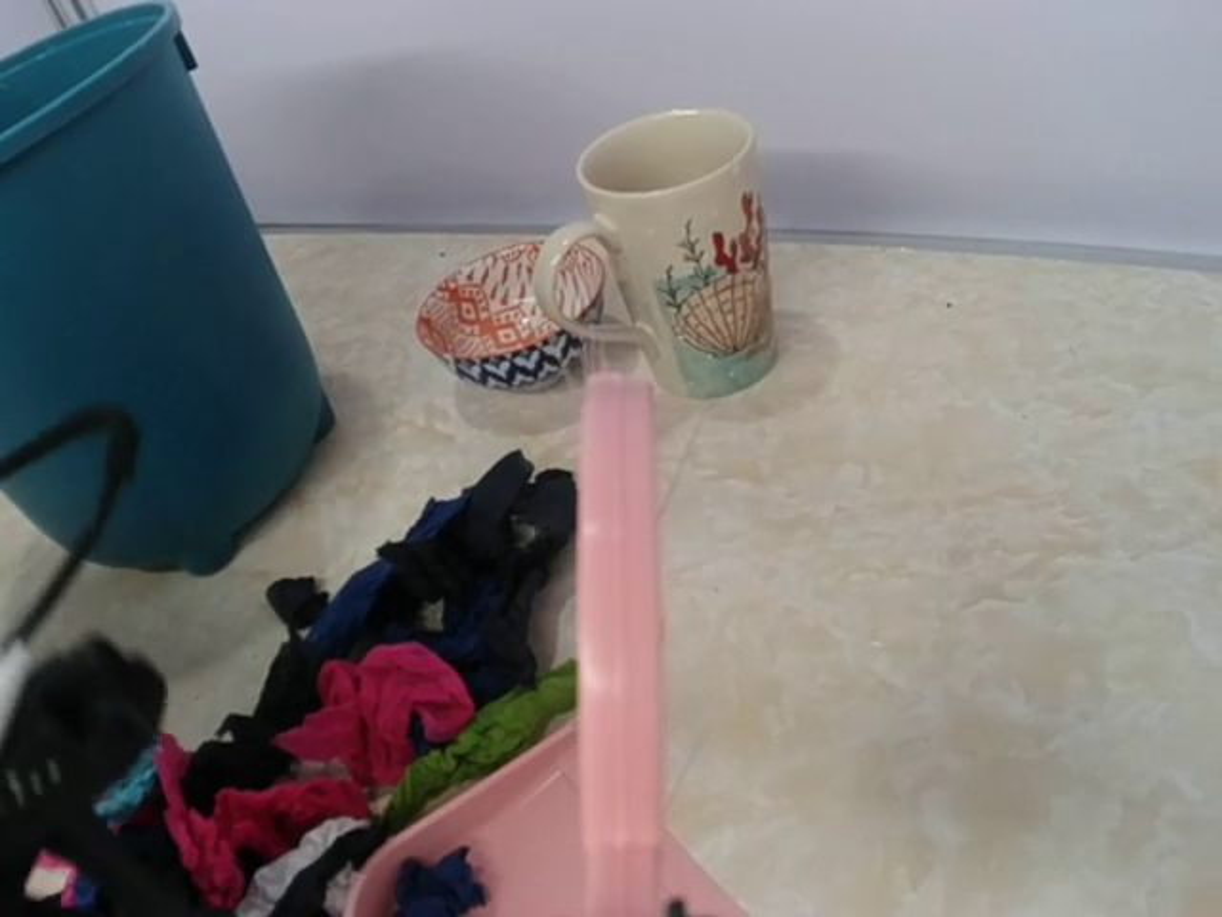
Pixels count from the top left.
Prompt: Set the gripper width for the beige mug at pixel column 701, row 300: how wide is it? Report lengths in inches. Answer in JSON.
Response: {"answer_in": 4.7}

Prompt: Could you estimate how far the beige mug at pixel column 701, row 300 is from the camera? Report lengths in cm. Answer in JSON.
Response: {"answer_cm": 49.6}

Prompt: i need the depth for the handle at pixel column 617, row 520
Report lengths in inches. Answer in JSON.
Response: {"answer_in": 5.4}

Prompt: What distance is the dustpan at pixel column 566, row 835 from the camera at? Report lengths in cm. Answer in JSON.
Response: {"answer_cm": 37.6}

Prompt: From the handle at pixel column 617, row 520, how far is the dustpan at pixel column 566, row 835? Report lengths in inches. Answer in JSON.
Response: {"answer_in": 11.0}

